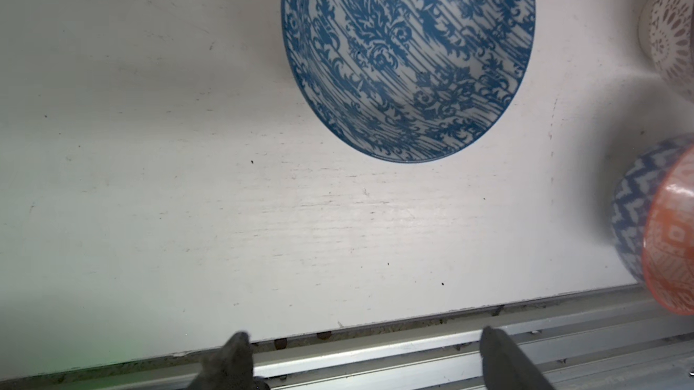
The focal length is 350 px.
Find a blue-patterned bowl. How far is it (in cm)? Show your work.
Position in the image: (635, 193)
Opposite edges: (620, 259), (670, 138)
Size in pixels = √((670 - 620)² + (259 - 138)²) = 131 px
Physical size ≈ 8.1 cm
Distance from the camera = focal length × physical size / size in pixels = 350 × 8.1 / 131 = 21.6 cm
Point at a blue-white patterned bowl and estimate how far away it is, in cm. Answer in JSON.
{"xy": [407, 5], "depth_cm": 19.8}
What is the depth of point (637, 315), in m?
0.31
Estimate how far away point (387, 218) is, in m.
0.23
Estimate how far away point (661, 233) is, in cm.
27.7
